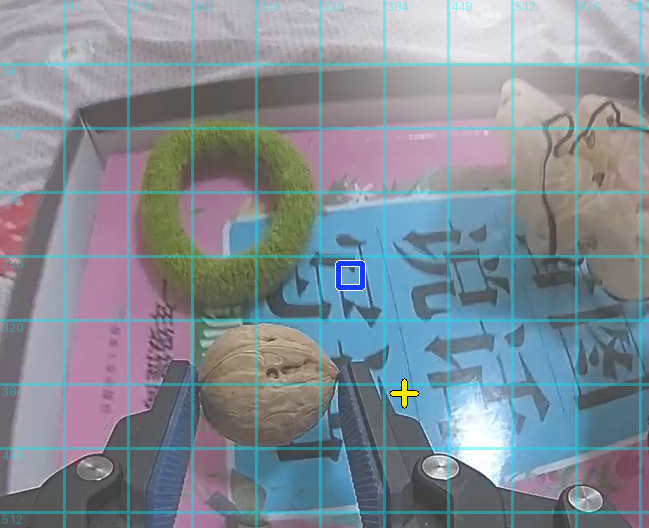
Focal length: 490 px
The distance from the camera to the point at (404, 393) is 152 millimeters.
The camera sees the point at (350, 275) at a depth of 179 millimeters.
